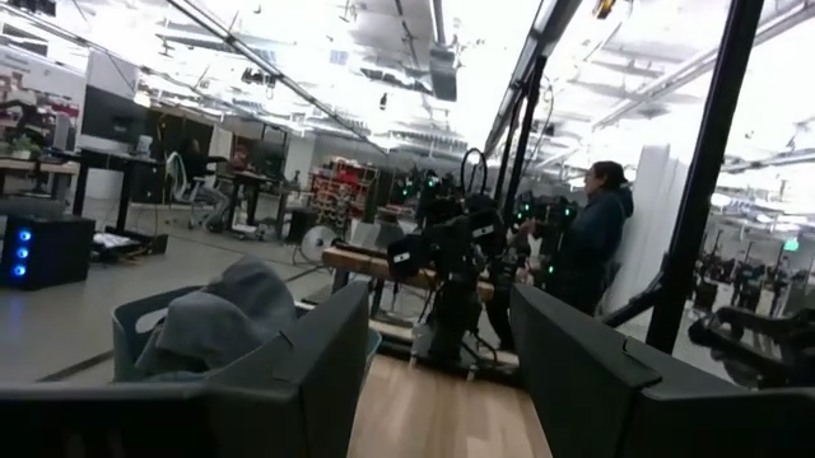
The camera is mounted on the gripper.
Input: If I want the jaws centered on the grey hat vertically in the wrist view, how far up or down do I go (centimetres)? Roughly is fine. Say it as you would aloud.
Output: Down: seventeen centimetres.
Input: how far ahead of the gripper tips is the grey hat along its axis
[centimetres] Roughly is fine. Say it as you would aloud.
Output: Twenty-five centimetres.
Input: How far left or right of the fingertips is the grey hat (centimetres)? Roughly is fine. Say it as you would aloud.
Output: Left: twenty-one centimetres.
